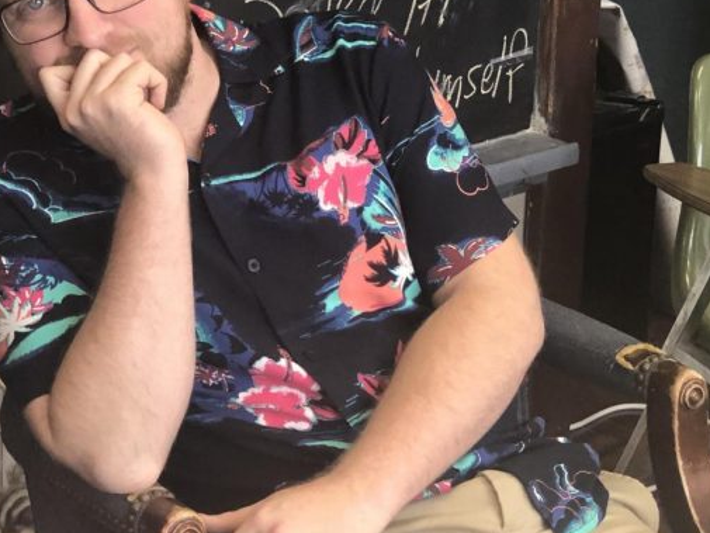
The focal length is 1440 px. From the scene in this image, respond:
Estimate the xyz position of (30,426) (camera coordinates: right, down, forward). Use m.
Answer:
(-0.31, 0.15, 1.36)

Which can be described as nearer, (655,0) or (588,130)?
(588,130)

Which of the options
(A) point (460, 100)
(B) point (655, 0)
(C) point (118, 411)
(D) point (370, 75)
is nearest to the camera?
(C) point (118, 411)

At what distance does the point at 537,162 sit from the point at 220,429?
115 centimetres

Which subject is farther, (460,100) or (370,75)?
(460,100)

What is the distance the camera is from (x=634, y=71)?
10.2 feet

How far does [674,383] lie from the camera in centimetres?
145

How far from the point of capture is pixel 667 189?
2.11 metres

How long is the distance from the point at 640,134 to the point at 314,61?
1.53 metres

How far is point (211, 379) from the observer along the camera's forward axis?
145 cm

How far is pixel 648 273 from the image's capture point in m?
3.07

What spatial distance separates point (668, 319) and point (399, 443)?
2186 millimetres

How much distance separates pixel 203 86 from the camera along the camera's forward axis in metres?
1.49

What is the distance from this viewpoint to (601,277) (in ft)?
9.91

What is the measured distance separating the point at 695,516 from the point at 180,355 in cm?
55

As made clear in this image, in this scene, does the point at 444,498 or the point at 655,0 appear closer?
the point at 444,498

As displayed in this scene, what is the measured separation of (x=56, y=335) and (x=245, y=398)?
21cm

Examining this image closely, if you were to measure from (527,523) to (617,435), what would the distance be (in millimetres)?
1435

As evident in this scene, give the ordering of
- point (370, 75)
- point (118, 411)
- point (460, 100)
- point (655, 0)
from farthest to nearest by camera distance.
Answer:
point (655, 0)
point (460, 100)
point (370, 75)
point (118, 411)

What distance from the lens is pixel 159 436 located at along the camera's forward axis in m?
1.32

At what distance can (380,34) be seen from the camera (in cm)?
156

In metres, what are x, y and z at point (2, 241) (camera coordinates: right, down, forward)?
(-0.34, -0.02, 1.37)

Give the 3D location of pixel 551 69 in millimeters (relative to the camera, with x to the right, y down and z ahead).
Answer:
(344, -344, 2520)
